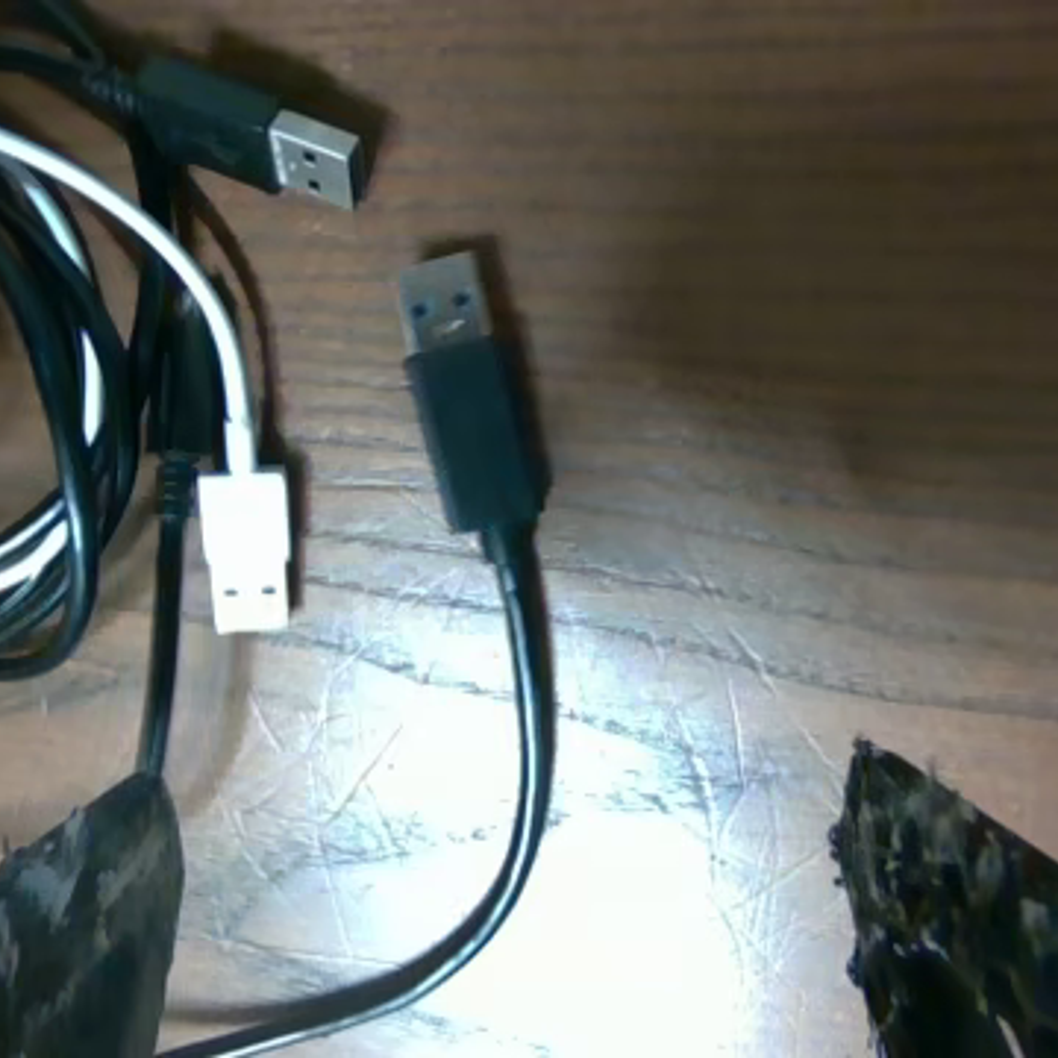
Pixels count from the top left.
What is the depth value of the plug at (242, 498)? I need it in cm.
Approximately 15.0 cm

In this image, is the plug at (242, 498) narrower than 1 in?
Yes

